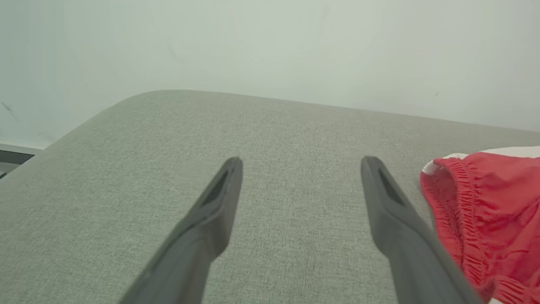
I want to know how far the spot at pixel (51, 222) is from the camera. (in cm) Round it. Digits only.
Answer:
26
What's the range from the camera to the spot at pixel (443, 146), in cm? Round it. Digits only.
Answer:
37
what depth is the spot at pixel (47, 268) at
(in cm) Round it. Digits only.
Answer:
22
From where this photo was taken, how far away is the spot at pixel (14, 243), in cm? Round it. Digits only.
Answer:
24
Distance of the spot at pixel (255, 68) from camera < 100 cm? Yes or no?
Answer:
Yes
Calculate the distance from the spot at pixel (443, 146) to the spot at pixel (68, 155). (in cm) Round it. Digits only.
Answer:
46
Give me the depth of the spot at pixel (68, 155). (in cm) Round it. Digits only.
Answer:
35
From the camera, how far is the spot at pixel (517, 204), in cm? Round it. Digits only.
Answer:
24
